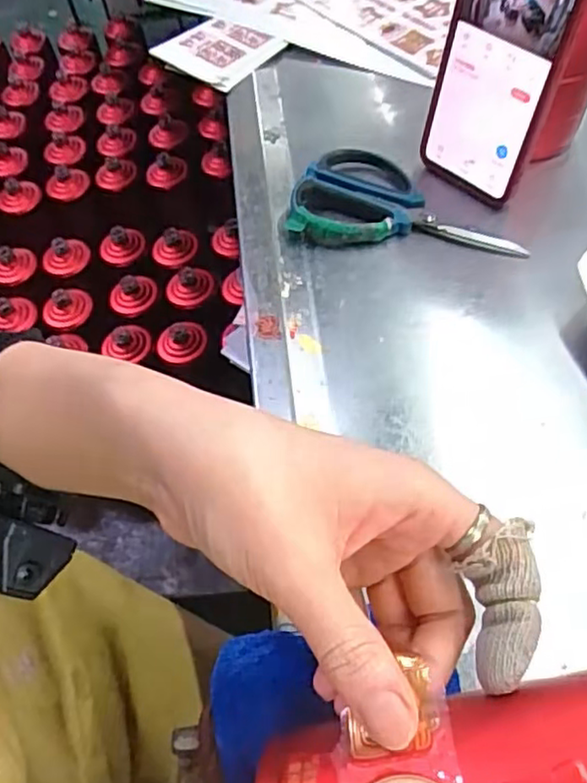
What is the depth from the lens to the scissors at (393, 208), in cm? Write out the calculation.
Opposite edges: (289, 236), (528, 251)
True size across the view ~ 16.7 cm
Size in the image = sqrt((528 - 289)**2 + (251 - 236)**2) = 239 px
Focal length ~ 650 px
Depth = focal length * true size / size in the image = 650 * 16.7 / 239 = 45.4 cm
